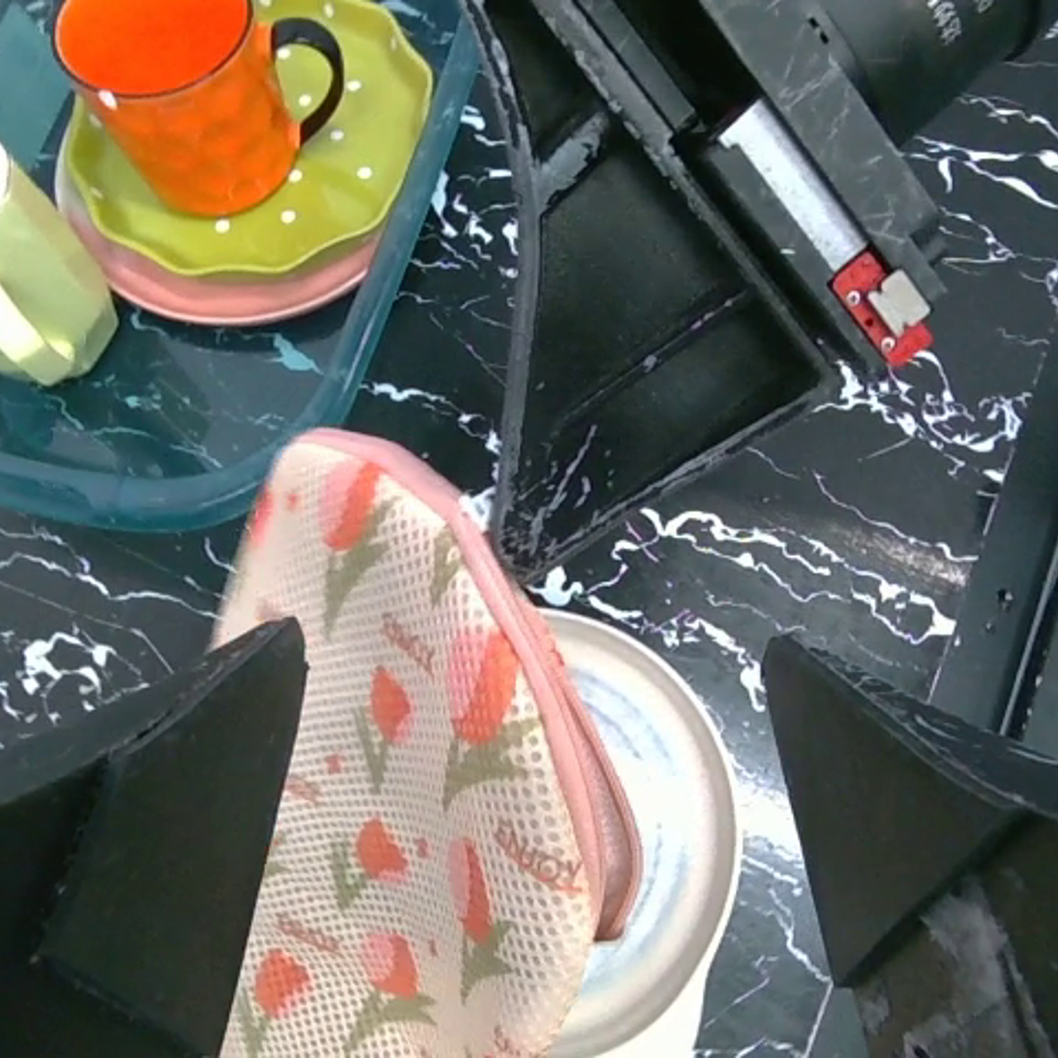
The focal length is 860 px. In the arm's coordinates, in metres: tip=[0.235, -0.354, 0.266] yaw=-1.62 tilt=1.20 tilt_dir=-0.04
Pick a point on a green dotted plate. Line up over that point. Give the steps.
Green dotted plate: pixel (333, 199)
Spot straight below the gripper: (540, 678)
Error right in the image: about -0.116 m
Error up in the image: about 0.285 m
Image right, in the arm's axes = (cos(yaw), sin(yaw)) = (cos(-1.62), sin(-1.62)) = (-0.049, -0.999)
Image up, in the arm's axes = (-sin(yaw), cos(yaw)) = (0.999, -0.049)
Move = error right * image right + error up * image up = -0.116 * (-0.049, -0.999) + 0.285 * (0.999, -0.049) = (0.290, 0.102) m
Goal = tip + move = (0.235, -0.354) + (0.290, 0.102) = (0.525, -0.252) m
Distance to move = sqrt(0.290^2 + 0.102^2) = 0.307 m
Lined up before moving (within 0.02 m)? 0.307 >= 0.02, so no
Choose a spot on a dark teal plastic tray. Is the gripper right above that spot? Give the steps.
Dark teal plastic tray: pixel (162, 441)
Spot straight below the gripper: (540, 678)
Error right in the image: about -0.198 m
Error up in the image: about 0.156 m
Image right, in the arm's axes = (cos(yaw), sin(yaw)) = (cos(-1.62), sin(-1.62)) = (-0.049, -0.999)
Image up, in the arm's axes = (-sin(yaw), cos(yaw)) = (0.999, -0.049)
Move = error right * image right + error up * image up = -0.198 * (-0.049, -0.999) + 0.156 * (0.999, -0.049) = (0.166, 0.190) m
Goal = tip + move = (0.235, -0.354) + (0.166, 0.190) = (0.401, -0.164) m
Distance to move = sqrt(0.166^2 + 0.190^2) = 0.252 m
Lined up (within 0.02 m)? 0.252 >= 0.02, so no
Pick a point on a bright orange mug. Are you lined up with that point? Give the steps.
Bright orange mug: pixel (177, 76)
Spot straight below the gripper: (540, 678)
Error right in the image: about -0.164 m
Error up in the image: about 0.279 m
Image right, in the arm's axes = (cos(yaw), sin(yaw)) = (cos(-1.62), sin(-1.62)) = (-0.049, -0.999)
Image up, in the arm's axes = (-sin(yaw), cos(yaw)) = (0.999, -0.049)
Move = error right * image right + error up * image up = -0.164 * (-0.049, -0.999) + 0.279 * (0.999, -0.049) = (0.287, 0.150) m
Goal = tip + move = (0.235, -0.354) + (0.287, 0.150) = (0.522, -0.204) m
Distance to move = sqrt(0.287^2 + 0.150^2) = 0.324 m
Lined up (within 0.02 m)? 0.324 >= 0.02, so no
